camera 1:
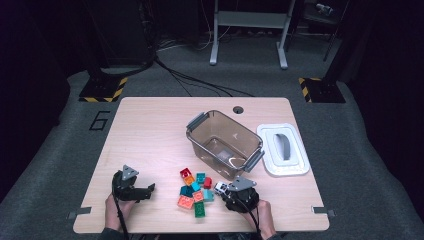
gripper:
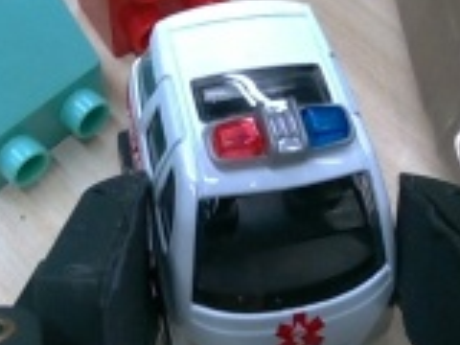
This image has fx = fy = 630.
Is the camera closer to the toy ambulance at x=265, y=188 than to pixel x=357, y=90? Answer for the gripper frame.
Yep
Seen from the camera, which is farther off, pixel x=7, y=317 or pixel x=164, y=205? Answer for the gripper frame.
Pixel x=164, y=205
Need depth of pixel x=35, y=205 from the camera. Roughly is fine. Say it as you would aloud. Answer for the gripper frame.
One hundred twenty-five millimetres
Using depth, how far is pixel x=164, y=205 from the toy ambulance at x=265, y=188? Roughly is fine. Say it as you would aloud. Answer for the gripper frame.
Fourteen millimetres
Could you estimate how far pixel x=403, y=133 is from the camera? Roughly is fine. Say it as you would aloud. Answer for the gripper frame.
One hundred forty-two millimetres
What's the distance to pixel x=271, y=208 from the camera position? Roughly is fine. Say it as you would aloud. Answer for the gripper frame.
Eighty-eight millimetres
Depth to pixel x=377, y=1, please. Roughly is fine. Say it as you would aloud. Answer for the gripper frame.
One hundred sixty-two millimetres
